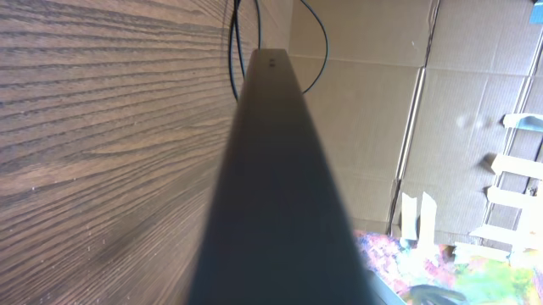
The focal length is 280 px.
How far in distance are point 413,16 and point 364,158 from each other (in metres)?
0.468

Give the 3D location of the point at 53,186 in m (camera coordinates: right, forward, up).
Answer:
(-0.120, 0.149, -0.019)

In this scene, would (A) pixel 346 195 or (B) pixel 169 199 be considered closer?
(B) pixel 169 199

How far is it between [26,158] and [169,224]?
0.166 meters

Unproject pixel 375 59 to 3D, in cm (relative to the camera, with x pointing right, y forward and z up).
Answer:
(33.2, 88.3, 30.0)

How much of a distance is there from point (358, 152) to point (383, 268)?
0.476 m

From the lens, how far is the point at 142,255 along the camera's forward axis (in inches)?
9.52

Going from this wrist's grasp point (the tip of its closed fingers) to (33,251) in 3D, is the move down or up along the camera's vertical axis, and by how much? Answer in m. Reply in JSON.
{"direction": "down", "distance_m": 0.018}

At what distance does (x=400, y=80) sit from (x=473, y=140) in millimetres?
316

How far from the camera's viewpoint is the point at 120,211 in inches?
8.09

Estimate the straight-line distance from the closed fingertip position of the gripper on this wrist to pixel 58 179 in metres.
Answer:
0.132

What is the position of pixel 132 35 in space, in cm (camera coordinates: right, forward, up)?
(-9.9, 19.4, 8.4)

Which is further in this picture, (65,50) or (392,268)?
(392,268)

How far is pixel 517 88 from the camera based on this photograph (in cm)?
83.9

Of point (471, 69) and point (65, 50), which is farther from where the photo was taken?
point (471, 69)

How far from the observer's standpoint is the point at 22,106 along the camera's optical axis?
129 millimetres

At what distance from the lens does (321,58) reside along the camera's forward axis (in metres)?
0.915

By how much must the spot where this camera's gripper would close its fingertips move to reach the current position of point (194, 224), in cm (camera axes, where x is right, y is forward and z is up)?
(-9.7, 25.1, -5.7)

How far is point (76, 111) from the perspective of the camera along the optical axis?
6.20 inches

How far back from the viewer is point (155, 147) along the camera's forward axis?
24.1cm

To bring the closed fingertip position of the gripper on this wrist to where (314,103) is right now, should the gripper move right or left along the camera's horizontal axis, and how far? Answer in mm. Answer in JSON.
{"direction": "right", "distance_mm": 147}

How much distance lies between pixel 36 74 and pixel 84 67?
0.029 m

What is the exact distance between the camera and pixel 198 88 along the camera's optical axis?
1.010 feet

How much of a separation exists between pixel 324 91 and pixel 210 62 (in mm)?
665

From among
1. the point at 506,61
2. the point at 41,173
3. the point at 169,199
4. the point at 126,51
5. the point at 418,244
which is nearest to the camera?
the point at 41,173

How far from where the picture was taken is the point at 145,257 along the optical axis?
247 mm

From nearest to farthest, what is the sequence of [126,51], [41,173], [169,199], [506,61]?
1. [41,173]
2. [126,51]
3. [169,199]
4. [506,61]
